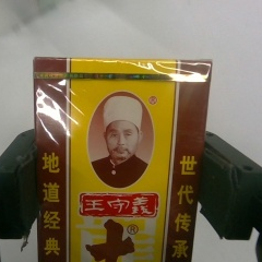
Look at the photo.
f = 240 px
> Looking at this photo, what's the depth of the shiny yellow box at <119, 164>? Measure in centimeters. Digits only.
8.1
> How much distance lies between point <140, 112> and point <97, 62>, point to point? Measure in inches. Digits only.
0.8
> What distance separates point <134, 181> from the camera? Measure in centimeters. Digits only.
8.3
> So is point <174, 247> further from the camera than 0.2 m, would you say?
No.
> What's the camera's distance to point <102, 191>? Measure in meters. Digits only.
0.082
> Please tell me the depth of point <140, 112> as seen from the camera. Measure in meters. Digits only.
0.080
